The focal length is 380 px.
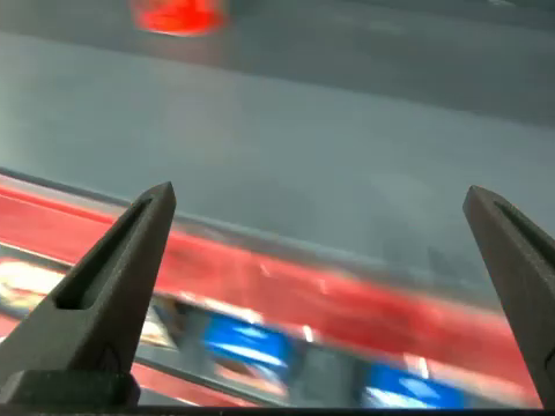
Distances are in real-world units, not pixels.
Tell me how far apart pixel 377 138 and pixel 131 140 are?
0.574ft

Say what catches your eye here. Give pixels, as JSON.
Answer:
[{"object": "can", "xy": [177, 14]}]

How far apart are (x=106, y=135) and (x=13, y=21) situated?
22.3 centimetres

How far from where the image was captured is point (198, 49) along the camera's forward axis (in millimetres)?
348

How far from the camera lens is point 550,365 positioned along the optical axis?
8.0 cm

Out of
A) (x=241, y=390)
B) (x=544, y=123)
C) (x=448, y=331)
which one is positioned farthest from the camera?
(x=241, y=390)

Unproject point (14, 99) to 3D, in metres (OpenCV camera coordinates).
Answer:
(-0.203, -0.084, 0.300)

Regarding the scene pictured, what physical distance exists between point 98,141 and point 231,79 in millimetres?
116

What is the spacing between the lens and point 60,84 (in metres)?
0.314

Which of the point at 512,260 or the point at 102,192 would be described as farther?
the point at 102,192

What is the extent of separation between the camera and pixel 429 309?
19.9 centimetres

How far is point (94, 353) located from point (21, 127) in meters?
0.269

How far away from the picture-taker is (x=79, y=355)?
68 millimetres

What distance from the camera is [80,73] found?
1.061 feet

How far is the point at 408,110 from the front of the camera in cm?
29.0

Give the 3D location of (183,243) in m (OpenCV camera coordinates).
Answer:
(-0.055, 0.021, 0.224)

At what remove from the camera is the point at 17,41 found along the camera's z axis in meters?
0.359
